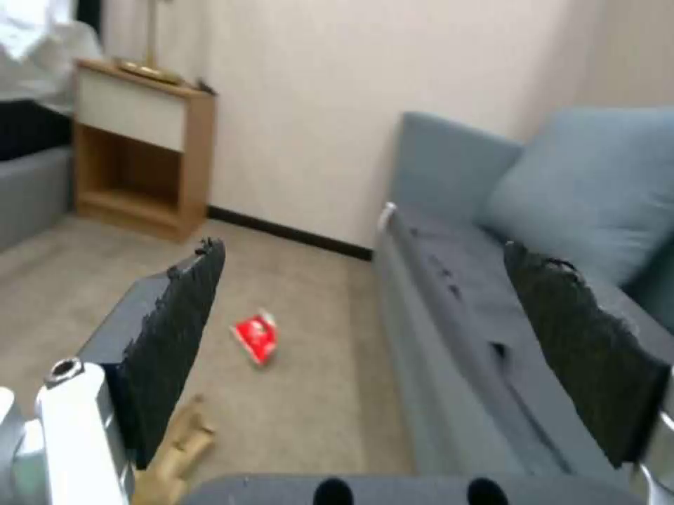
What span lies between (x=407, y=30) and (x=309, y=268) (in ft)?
2.883

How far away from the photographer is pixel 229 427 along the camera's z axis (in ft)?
2.387

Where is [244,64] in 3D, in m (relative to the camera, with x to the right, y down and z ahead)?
(-0.413, -0.629, 1.493)

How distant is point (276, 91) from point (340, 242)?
605 mm

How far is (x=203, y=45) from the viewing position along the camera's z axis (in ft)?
4.814

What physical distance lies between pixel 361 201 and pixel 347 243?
6.76 inches

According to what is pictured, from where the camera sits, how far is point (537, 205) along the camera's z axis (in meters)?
1.132

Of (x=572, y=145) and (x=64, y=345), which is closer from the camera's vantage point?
(x=64, y=345)

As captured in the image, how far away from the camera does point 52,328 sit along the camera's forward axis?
82.0 cm

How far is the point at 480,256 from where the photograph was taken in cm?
99.5

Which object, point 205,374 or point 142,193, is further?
point 142,193

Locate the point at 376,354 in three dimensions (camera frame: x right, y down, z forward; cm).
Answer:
(12.1, 23.9, 109.7)

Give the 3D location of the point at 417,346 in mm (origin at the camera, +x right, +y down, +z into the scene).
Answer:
(185, 162, 811)

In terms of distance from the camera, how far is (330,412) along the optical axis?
2.763ft

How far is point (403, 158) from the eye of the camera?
4.884 ft

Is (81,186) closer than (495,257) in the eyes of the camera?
No

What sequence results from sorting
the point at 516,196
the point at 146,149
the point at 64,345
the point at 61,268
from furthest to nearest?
the point at 146,149 → the point at 516,196 → the point at 61,268 → the point at 64,345

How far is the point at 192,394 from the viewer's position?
2.535 feet

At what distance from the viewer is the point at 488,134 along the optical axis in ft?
4.760

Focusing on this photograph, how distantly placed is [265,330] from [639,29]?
5.265ft

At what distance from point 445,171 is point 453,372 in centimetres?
99.7

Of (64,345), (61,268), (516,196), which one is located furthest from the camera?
(516,196)

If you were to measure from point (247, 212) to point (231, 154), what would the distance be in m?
0.215
